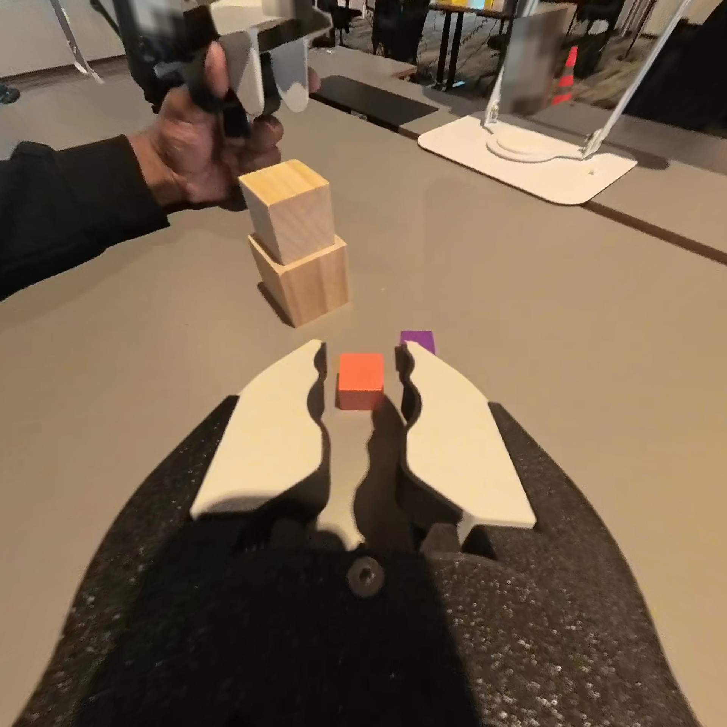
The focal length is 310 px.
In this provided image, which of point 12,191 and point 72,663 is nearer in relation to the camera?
point 72,663

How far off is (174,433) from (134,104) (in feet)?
2.052

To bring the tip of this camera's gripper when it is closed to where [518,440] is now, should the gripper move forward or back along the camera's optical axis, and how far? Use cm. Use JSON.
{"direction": "back", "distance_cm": 6.5}

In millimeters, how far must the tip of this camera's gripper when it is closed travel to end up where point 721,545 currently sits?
198

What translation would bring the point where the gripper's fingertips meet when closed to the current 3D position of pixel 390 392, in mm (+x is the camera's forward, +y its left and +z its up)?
(53, -18, -29)

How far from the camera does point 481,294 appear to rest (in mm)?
245

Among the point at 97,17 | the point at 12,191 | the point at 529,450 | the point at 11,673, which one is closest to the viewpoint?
the point at 529,450

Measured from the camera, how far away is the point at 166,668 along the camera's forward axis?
0.040m

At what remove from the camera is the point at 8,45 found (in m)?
3.902

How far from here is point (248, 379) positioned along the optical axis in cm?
20.3

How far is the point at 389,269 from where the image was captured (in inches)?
10.36

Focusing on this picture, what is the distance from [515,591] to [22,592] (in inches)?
8.47

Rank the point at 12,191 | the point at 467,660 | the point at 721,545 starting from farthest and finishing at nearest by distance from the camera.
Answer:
the point at 12,191 > the point at 721,545 > the point at 467,660

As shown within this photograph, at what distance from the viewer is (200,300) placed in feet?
0.807

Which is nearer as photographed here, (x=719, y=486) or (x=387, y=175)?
(x=719, y=486)

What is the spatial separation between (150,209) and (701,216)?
0.533 m

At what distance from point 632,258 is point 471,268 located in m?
0.142

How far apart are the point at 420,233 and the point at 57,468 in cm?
31.7

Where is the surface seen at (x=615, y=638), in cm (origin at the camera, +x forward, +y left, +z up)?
(4.6, -3.8, -4.1)

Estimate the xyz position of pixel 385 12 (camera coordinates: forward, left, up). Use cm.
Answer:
(286.9, -20.8, 330.4)

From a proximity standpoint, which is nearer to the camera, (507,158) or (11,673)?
(11,673)

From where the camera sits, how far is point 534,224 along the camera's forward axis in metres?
0.297

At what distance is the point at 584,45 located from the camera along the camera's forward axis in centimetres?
400.8

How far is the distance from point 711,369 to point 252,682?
0.295 m

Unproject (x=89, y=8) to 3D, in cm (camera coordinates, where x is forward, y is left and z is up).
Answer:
(403.6, 363.0, 469.7)

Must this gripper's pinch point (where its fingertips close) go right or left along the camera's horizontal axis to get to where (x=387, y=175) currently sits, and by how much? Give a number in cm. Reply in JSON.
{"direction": "right", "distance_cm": 2.9}

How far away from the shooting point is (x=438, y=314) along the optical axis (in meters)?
0.234
